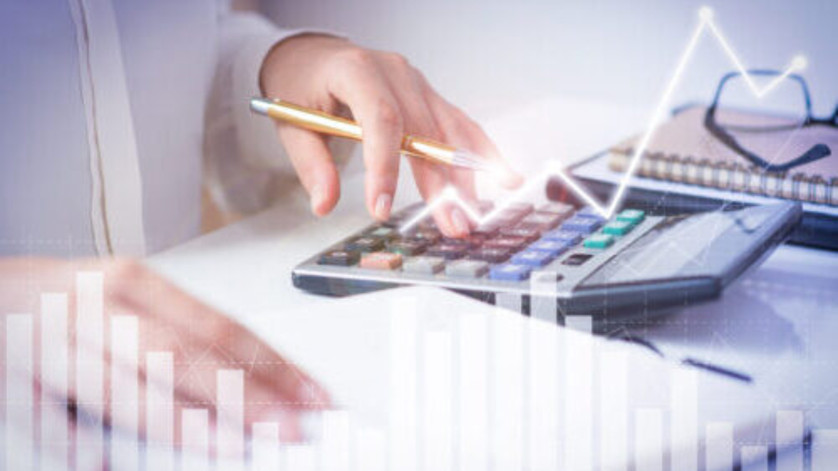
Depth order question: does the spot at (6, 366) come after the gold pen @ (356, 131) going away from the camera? No.
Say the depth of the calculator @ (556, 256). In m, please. 0.613m.
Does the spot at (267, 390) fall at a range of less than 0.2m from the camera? No.
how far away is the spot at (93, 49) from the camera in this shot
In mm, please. 692mm.
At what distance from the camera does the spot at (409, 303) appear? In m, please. 0.598m.
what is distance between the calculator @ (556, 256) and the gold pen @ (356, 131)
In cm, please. 12.7cm.
